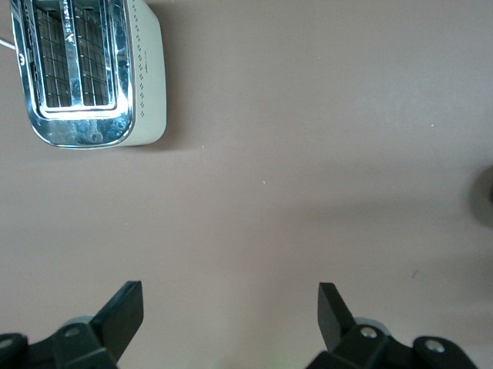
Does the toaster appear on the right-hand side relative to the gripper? No.
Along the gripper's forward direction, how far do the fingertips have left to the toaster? Around 10.7 in.
